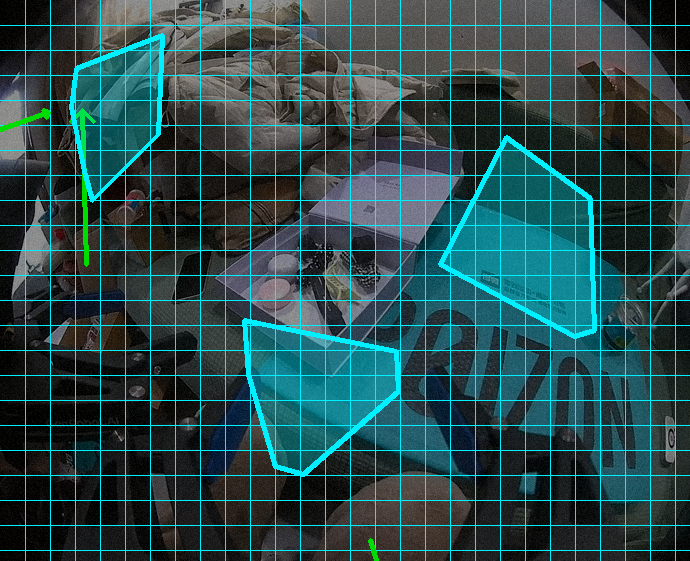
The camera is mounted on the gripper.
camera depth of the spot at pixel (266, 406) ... 30.2 centimeters
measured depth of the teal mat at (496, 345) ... 32.8 centimeters
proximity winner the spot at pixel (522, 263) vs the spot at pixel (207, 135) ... The spot at pixel (207, 135)
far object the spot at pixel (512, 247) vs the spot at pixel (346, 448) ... The spot at pixel (512, 247)
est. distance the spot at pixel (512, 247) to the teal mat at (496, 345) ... 28.8 centimeters
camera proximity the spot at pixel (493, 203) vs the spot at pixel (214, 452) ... The spot at pixel (214, 452)
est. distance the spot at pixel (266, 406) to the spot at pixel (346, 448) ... 11.0 centimeters
